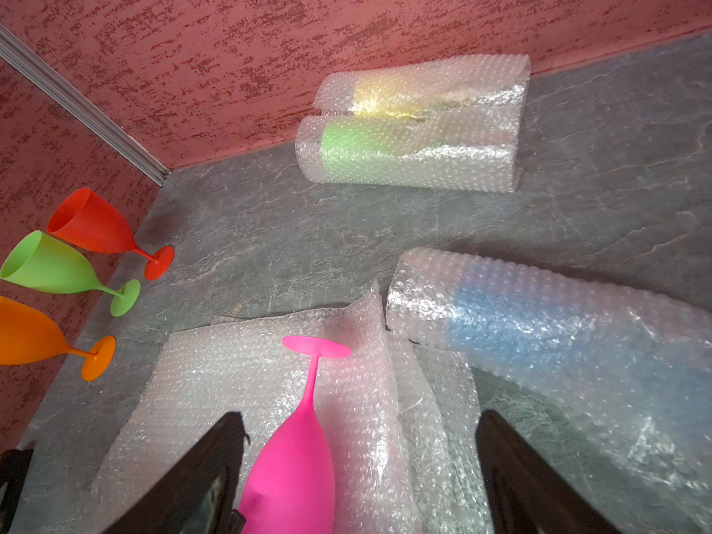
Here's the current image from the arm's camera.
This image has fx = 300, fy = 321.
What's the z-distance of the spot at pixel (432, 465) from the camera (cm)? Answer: 25.5 cm.
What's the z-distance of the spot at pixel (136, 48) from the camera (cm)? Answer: 53.7 cm.
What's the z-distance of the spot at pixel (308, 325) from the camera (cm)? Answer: 37.3 cm.
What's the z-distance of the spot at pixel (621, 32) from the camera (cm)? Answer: 40.9 cm.
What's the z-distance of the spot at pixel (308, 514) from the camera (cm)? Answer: 22.3 cm.
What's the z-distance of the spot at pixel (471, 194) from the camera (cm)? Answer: 39.8 cm.
